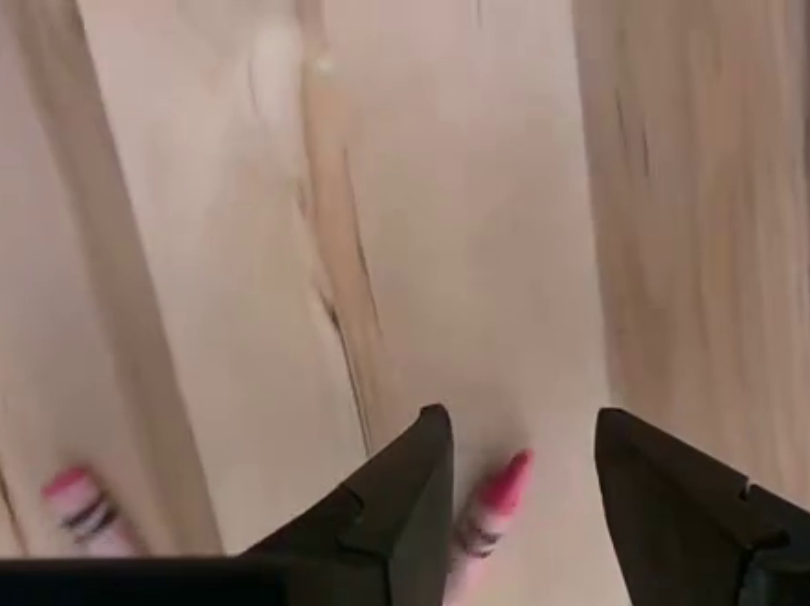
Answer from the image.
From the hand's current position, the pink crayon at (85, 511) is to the left.
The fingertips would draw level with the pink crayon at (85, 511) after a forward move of one centimetre.
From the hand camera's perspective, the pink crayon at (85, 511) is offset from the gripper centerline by three centimetres down.
